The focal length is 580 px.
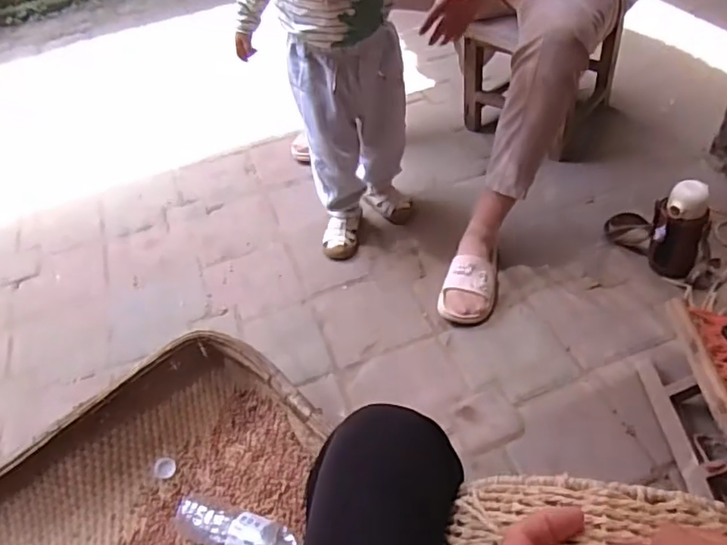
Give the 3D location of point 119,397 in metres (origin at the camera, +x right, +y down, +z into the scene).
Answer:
(-0.395, 0.202, 0.969)

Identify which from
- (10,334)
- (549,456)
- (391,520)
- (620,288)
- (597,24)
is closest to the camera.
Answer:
(391,520)

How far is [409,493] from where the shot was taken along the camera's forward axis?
0.455 m

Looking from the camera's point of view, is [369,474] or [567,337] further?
[567,337]

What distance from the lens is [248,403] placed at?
1.034 m

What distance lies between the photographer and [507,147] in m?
1.103

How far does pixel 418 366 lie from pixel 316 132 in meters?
0.503

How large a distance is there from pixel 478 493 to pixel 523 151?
0.775m

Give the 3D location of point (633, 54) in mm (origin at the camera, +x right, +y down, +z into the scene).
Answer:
(861, -696, 1805)

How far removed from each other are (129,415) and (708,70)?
5.849ft

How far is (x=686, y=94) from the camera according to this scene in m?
1.642

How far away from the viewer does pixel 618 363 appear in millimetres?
1065

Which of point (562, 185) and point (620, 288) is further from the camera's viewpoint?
point (562, 185)

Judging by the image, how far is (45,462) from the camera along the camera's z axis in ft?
3.079

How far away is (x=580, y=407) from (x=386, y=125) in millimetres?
690

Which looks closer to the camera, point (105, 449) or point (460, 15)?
point (105, 449)

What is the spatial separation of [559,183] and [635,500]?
1176 mm

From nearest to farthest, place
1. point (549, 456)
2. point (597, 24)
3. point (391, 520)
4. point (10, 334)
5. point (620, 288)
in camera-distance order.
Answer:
1. point (391, 520)
2. point (549, 456)
3. point (597, 24)
4. point (620, 288)
5. point (10, 334)

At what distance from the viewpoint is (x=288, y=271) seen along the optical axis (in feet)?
4.351

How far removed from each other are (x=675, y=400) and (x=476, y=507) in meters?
0.705

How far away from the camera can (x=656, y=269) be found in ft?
3.932

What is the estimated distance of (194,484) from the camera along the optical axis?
97.1cm

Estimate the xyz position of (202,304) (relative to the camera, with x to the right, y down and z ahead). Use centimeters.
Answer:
(-35.0, 6.9, 129.4)
